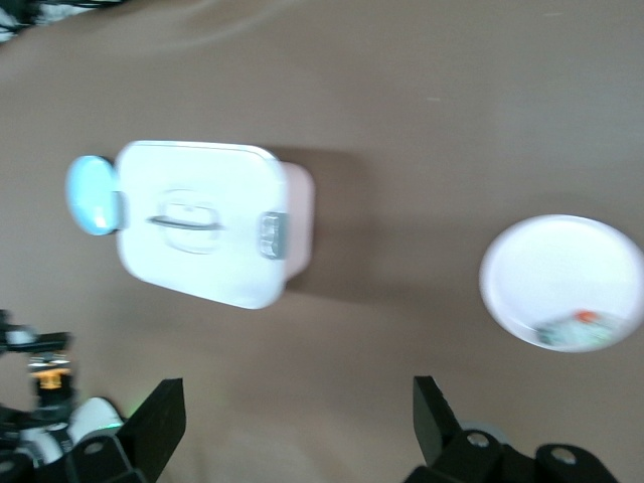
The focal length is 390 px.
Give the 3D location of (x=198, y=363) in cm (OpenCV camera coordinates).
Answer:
(-28.0, 26.9, 86.6)

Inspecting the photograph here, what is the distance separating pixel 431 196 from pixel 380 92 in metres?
0.176

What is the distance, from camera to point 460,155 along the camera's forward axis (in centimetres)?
55.4

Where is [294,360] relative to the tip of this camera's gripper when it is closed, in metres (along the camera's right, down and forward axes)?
(-0.047, 0.166, 0.581)

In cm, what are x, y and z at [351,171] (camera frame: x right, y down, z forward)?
(4.4, -11.5, 63.0)

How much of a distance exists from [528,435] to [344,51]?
2.117ft

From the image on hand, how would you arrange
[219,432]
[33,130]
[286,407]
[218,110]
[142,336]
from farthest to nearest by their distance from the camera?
1. [33,130]
2. [142,336]
3. [219,432]
4. [286,407]
5. [218,110]

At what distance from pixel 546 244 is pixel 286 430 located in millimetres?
595

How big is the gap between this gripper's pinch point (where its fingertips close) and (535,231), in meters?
0.469

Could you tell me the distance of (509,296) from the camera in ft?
1.799

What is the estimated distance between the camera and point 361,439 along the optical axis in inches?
27.84

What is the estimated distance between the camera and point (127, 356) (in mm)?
980

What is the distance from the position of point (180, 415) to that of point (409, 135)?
52.3 centimetres

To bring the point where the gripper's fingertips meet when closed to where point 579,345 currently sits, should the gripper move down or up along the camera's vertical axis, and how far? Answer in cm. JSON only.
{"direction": "down", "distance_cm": 7.4}

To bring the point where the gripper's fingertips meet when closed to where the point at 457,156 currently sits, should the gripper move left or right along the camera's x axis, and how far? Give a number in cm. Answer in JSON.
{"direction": "right", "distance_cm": 20.1}

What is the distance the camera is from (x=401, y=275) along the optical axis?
621 millimetres

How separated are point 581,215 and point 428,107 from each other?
25.1 cm

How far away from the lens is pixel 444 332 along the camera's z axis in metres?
0.606

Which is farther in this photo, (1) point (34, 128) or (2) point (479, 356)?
(1) point (34, 128)

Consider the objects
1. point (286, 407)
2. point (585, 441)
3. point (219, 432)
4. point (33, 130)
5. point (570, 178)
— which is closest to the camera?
point (570, 178)

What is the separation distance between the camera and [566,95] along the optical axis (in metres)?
0.486

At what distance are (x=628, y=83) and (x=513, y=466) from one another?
0.535 metres

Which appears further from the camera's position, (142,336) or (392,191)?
(142,336)

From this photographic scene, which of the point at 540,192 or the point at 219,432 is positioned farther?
the point at 219,432

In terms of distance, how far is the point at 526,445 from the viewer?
0.578 m

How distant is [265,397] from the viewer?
0.795m

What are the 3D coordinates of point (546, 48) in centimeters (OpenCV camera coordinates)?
(28.1, -24.5, 48.7)
